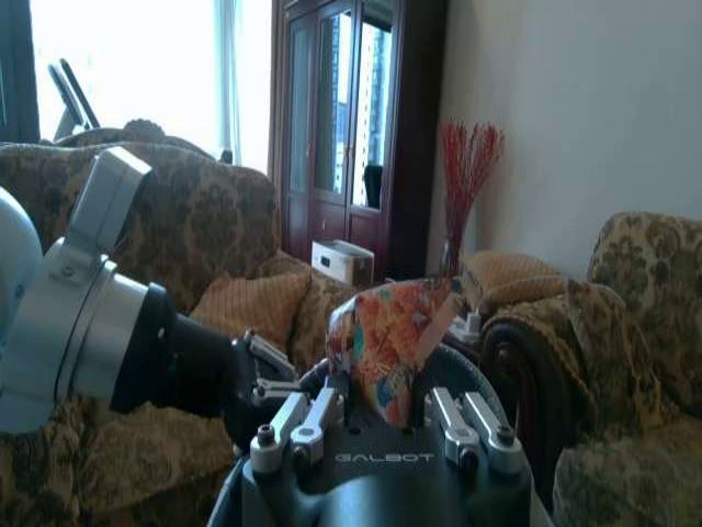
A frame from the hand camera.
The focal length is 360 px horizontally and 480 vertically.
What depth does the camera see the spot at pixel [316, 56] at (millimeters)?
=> 2974 mm.
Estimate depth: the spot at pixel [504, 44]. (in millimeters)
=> 2140 mm.
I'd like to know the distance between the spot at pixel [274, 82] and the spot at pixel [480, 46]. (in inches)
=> 75.6 in.
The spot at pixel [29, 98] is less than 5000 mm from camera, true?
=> Yep.
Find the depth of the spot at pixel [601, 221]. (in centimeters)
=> 177.3 cm.
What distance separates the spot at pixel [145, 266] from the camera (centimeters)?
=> 126.9 cm.
